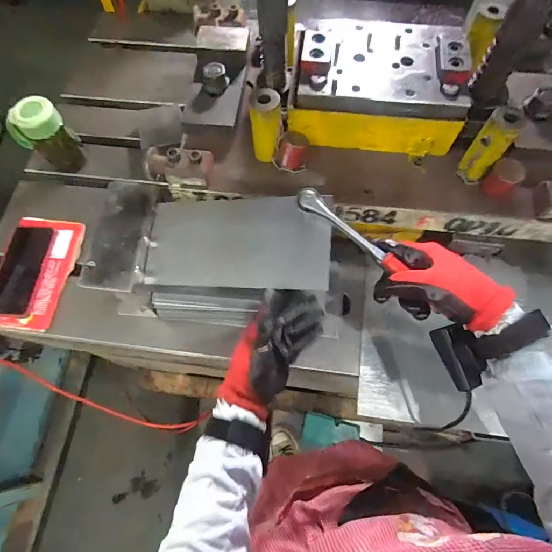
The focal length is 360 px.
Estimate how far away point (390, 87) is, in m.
0.472
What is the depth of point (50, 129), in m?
0.607
